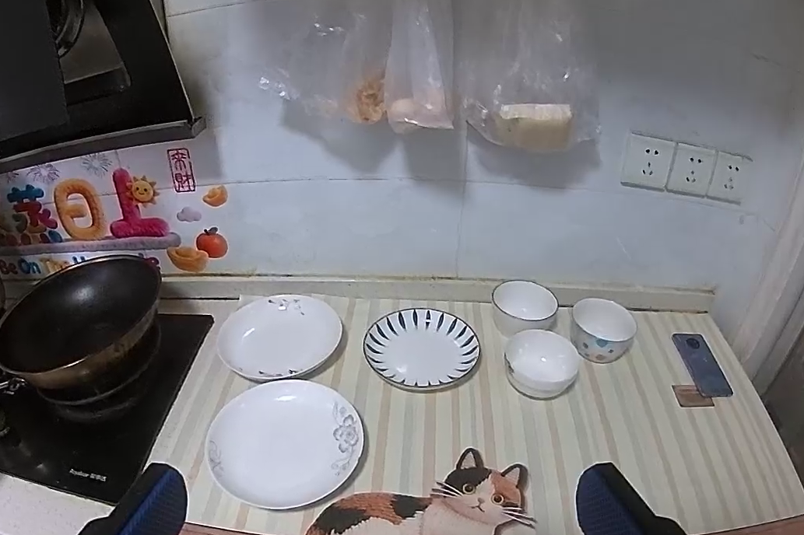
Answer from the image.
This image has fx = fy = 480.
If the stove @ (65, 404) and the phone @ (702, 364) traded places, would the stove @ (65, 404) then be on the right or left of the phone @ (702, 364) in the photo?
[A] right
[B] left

A

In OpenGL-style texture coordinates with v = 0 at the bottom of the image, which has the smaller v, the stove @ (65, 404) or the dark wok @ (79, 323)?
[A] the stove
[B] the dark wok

A

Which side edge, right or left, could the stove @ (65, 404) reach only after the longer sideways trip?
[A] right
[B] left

A

